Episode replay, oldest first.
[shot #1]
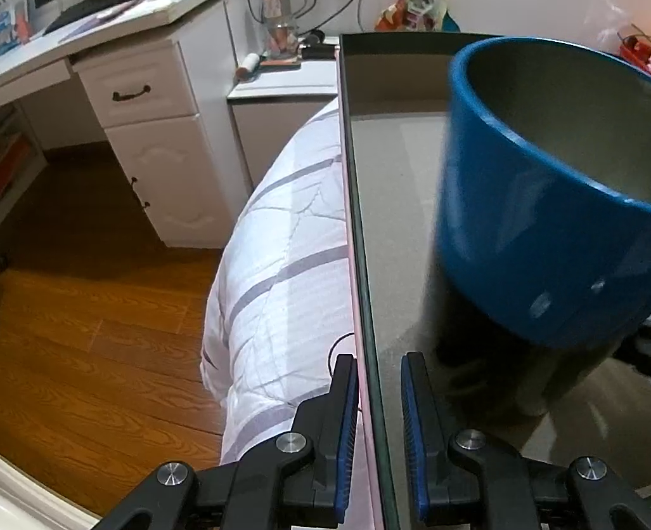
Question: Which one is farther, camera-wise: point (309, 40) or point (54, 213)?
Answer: point (54, 213)

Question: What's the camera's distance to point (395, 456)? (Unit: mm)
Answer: 122 millimetres

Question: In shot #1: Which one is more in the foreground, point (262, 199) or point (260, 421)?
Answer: point (260, 421)

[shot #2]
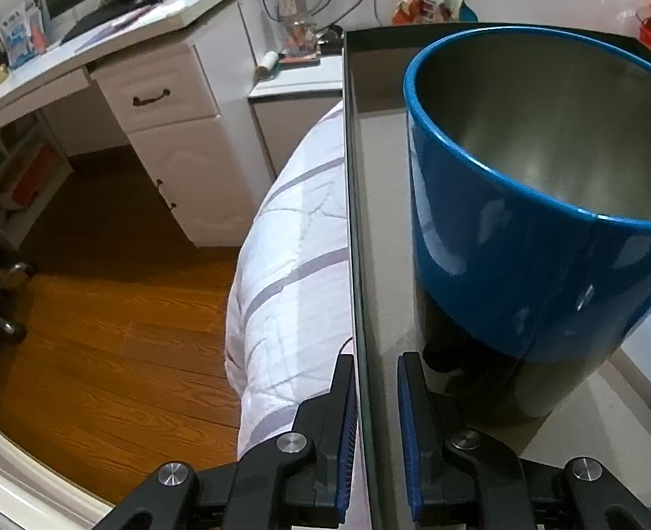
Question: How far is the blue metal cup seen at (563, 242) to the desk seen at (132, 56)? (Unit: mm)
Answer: 912 millimetres

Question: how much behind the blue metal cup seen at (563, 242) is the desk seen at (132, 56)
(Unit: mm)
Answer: 646 millimetres

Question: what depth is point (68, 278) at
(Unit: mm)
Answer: 1300 millimetres

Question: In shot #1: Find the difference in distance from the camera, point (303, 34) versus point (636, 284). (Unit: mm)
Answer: 995 millimetres

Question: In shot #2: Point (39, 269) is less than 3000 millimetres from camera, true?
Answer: yep

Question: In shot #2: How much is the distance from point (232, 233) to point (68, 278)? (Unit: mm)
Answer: 774 millimetres

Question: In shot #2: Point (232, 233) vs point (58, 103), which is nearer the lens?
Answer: point (232, 233)

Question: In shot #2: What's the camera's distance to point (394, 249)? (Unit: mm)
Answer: 181 millimetres

